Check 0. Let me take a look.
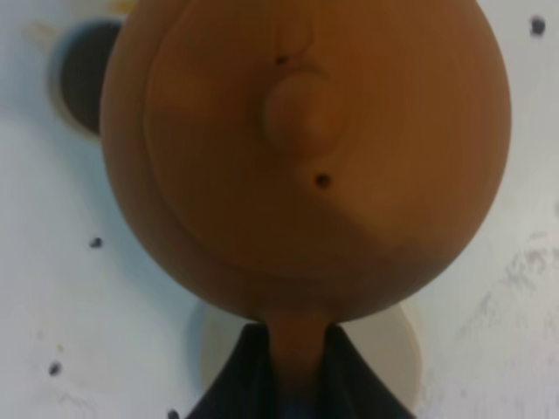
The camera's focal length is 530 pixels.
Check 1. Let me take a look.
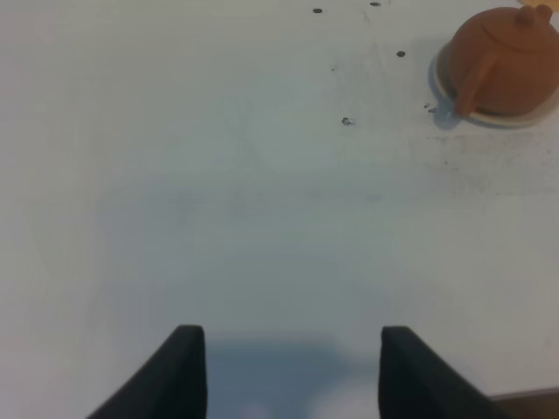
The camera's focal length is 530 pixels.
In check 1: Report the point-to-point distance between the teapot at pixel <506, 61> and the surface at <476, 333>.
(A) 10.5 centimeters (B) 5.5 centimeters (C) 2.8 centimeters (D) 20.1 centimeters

D

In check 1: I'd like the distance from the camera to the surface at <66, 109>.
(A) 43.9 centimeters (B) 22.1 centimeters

A

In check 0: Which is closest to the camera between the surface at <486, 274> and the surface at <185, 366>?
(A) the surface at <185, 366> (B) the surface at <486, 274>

B

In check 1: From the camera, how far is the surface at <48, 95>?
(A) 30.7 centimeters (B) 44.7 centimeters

B

